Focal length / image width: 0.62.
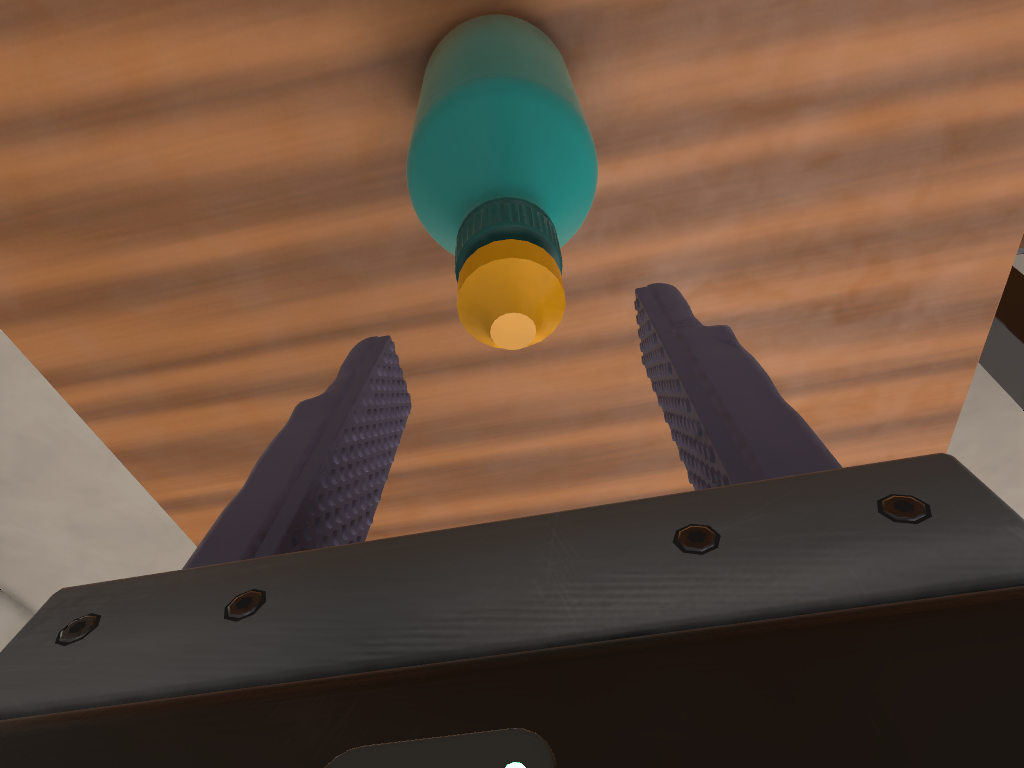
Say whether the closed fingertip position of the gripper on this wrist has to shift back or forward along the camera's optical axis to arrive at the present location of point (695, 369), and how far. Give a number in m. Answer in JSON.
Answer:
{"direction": "back", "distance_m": 0.061}

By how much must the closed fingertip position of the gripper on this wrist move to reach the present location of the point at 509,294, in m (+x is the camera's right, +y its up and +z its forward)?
(-0.002, 0.013, -0.019)

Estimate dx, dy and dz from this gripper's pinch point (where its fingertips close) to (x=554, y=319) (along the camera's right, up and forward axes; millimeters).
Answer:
(10, 8, -8)

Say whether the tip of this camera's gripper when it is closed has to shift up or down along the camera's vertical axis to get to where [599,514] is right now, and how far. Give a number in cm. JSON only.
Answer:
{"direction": "down", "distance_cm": 2.5}

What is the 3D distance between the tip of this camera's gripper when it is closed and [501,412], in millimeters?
276

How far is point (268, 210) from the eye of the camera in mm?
353

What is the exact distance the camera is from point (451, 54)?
0.26m

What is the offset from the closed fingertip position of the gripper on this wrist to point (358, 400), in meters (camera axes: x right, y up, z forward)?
(-0.037, -0.014, -0.037)

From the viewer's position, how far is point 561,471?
1.653 ft

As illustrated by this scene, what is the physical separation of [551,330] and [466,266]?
0.097 ft

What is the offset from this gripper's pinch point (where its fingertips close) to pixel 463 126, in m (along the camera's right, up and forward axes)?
(-0.018, 0.075, 0.027)

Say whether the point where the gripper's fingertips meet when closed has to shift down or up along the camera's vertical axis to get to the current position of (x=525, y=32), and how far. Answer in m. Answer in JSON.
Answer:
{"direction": "up", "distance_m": 0.140}

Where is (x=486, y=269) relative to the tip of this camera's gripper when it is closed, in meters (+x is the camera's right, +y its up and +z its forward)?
(-0.008, 0.020, -0.017)

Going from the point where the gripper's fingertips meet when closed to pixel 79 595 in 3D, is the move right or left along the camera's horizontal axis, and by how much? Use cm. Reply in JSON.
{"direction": "left", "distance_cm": 5.6}

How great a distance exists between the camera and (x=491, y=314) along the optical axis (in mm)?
166

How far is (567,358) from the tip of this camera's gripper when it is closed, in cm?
24.7

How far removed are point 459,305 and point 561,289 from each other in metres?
0.03

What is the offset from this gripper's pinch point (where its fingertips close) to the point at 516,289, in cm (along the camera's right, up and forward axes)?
(-0.1, 1.5, -1.9)

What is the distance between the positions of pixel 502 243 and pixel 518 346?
2.8 centimetres

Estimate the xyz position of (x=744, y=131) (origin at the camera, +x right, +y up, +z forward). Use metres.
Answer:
(0.121, 0.132, 0.336)
